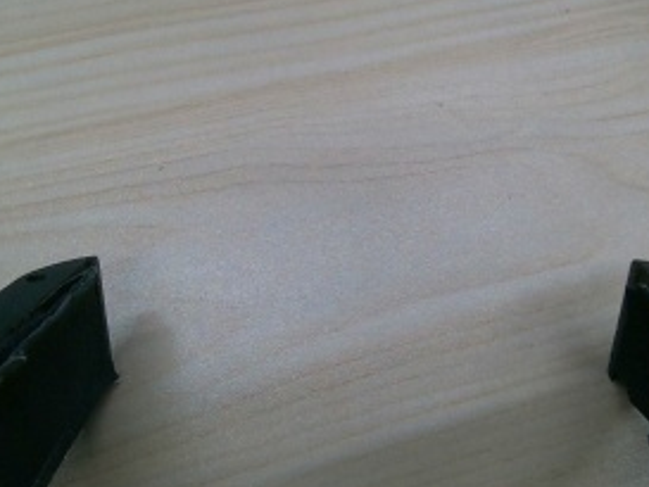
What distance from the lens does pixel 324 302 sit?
0.102 meters

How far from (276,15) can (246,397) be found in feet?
0.316

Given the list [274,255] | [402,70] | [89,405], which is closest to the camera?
[89,405]

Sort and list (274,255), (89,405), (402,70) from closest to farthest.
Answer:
1. (89,405)
2. (274,255)
3. (402,70)

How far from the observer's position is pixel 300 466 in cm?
9.0

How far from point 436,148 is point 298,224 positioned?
37mm

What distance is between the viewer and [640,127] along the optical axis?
4.80 inches

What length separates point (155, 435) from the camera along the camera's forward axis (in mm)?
91

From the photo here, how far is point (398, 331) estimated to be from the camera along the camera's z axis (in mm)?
100

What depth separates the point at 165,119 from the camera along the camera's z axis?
0.119 metres

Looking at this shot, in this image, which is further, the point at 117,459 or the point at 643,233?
the point at 643,233

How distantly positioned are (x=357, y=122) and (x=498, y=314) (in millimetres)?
53

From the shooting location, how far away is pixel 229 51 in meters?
0.129

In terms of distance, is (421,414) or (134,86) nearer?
(421,414)

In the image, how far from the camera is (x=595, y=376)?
0.098 m

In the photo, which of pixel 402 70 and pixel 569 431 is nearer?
pixel 569 431

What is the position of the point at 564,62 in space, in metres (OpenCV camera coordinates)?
(0.060, -0.045, 0.130)

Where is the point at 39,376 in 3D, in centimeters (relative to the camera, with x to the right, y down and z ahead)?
(-3.8, 1.8, 6.7)

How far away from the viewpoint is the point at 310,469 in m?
0.090

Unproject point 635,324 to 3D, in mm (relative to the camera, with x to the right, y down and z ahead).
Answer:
(49, 13, 81)

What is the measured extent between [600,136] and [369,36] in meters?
0.060

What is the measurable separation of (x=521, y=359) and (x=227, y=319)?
5.7cm

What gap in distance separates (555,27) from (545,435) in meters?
0.102
